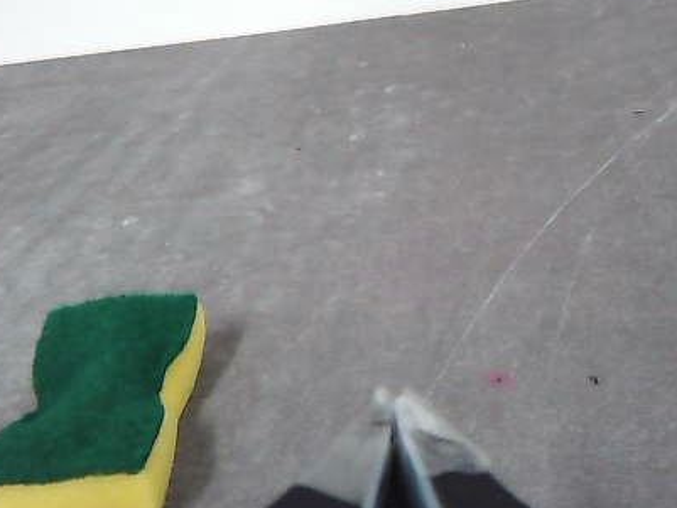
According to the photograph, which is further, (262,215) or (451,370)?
(262,215)

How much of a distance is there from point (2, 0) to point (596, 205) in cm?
69.2

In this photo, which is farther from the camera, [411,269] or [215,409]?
[411,269]

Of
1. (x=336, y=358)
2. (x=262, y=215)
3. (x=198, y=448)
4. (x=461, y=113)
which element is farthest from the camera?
(x=461, y=113)

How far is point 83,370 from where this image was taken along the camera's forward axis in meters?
0.30

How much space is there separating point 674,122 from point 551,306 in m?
0.20

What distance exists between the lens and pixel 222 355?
35.4 cm

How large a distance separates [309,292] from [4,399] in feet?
0.48

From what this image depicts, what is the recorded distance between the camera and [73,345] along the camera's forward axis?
0.32 m

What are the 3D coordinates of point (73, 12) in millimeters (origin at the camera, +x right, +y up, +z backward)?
(-275, 252, -826)

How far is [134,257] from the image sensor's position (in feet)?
1.47

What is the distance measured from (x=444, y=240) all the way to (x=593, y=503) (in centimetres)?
17.9

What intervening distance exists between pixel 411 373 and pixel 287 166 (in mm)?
233

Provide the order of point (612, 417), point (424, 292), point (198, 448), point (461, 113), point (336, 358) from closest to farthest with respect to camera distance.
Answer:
point (612, 417)
point (198, 448)
point (336, 358)
point (424, 292)
point (461, 113)

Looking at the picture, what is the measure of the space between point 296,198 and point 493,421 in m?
0.23

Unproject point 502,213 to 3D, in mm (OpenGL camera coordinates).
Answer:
(89, 22, -411)

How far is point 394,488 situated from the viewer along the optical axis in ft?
0.38

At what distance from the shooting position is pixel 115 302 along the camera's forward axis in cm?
33.7

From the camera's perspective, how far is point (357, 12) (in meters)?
0.78

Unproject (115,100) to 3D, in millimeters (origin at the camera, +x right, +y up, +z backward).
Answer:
(-195, 135, -692)

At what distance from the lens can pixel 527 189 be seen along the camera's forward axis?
0.43 metres

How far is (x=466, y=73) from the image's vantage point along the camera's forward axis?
59.8 centimetres

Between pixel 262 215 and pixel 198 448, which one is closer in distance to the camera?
pixel 198 448
